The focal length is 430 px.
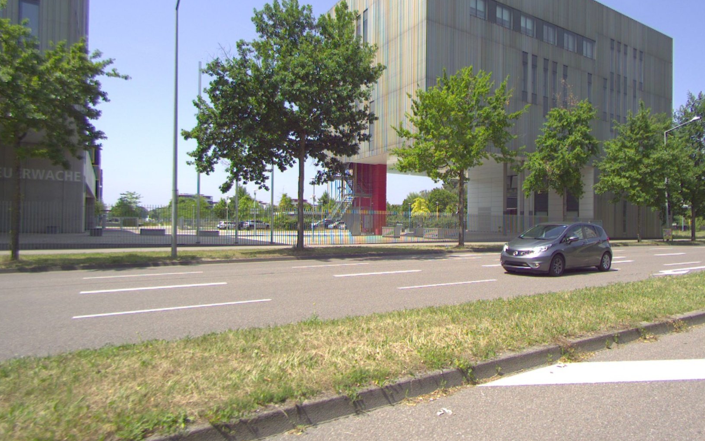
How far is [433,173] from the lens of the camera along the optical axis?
87.3ft

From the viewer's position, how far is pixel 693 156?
38781 millimetres

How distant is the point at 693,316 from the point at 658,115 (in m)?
44.7

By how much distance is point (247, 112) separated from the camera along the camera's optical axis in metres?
18.1

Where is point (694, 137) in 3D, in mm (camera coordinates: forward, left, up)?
(38120, -31622, 7331)

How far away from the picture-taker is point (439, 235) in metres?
32.9

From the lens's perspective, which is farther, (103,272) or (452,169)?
(452,169)

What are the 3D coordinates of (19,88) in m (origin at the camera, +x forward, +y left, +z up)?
(13.59, 10.26, 3.92)

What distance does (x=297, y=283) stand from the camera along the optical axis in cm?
951

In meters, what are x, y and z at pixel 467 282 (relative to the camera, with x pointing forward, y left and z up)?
(9.70, -2.64, -1.36)

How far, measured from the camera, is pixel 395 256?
680 inches

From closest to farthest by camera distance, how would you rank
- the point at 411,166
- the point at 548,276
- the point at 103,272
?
the point at 548,276
the point at 103,272
the point at 411,166

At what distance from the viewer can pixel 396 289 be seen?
8.60m

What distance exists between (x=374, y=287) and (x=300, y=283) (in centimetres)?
168

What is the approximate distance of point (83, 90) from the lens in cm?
1505

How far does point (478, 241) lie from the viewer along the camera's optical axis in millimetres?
28231

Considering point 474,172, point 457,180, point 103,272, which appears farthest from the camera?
point 474,172

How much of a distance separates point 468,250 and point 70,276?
15723 millimetres

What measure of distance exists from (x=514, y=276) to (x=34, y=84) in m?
16.0

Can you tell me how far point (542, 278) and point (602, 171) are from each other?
32.4 metres

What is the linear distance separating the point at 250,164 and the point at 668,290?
61.4 feet

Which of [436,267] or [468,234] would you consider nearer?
[436,267]

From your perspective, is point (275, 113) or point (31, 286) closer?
point (31, 286)
